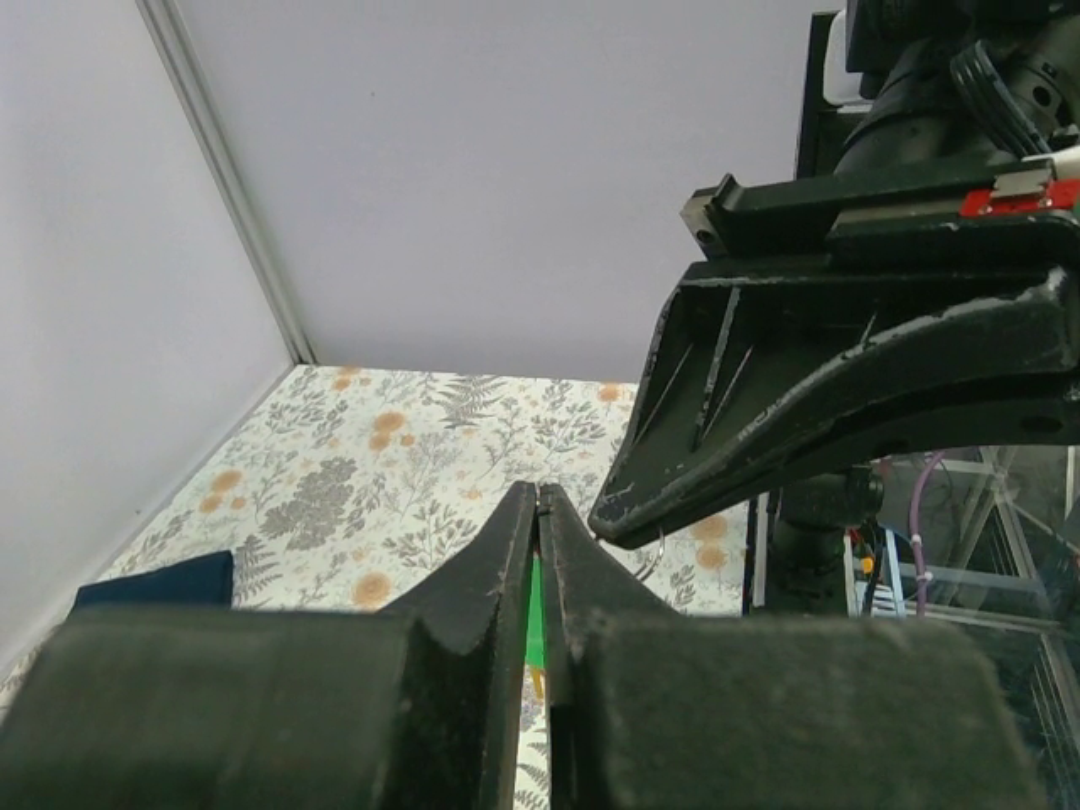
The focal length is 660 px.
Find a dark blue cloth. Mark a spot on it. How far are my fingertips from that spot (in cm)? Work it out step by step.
Where the fingertips would meet: at (527, 496), depth ≈ 14.9 cm
Dark blue cloth: at (199, 581), depth ≈ 68.9 cm
Forward = object depth - fingertip depth = 68.9 - 14.9 = 54.0 cm
Right of the fingertips ≈ -36.1 cm
Down from the fingertips ≈ 15.8 cm
Straight-line distance = √(forward² + right² + down²) = √(54.0² + (-36.1)² + 15.8²) = 66.8 cm
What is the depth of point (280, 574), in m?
0.71
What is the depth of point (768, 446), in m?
0.16
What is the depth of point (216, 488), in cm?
83.9
